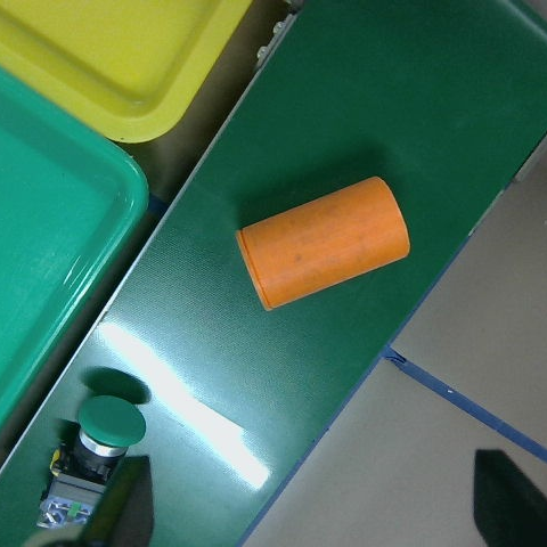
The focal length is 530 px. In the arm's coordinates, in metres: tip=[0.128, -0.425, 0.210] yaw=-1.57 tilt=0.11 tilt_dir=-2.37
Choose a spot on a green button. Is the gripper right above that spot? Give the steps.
Green button: pixel (109, 418)
Going straight down, the gripper lands at: (271, 325)
Error right in the image ≈ -0.094 m
Error up in the image ≈ -0.049 m
Image right, in the arm's axes = (cos(yaw), sin(yaw)) = (cos(-1.57), sin(-1.57)) = (0.001, -1.000)
Image up, in the arm's axes = (-sin(yaw), cos(yaw)) = (1.000, 0.001)
Move = error right × image right + error up × image up = -0.094 × (0.001, -1.000) + (-0.049) × (1.000, 0.001) = (-0.049, 0.094) m
New position = tip + move = (0.128, -0.425) + (-0.049, 0.094) = (0.079, -0.331) m
Length of the move = √((-0.049)² + 0.094²) = 0.106 m
Lined up (within 0.02 m)? 0.106 ≥ 0.02, so no
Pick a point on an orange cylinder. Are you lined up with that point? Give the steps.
Orange cylinder: pixel (344, 234)
Going straight down, the gripper lands at: (271, 325)
Error right in the image ≈ 0.035 m
Error up in the image ≈ 0.056 m
Image right, in the arm's axes = (cos(yaw), sin(yaw)) = (cos(-1.57), sin(-1.57)) = (0.001, -1.000)
Image up, in the arm's axes = (-sin(yaw), cos(yaw)) = (1.000, 0.001)
Move = error right × image right + error up × image up = 0.035 × (0.001, -1.000) + 0.056 × (1.000, 0.001) = (0.056, -0.035) m
New position = tip + move = (0.128, -0.425) + (0.056, -0.035) = (0.184, -0.460) m
Length of the move = √(0.056² + (-0.035)²) = 0.066 m
Lined up (within 0.02 m)? 0.066 ≥ 0.02, so no
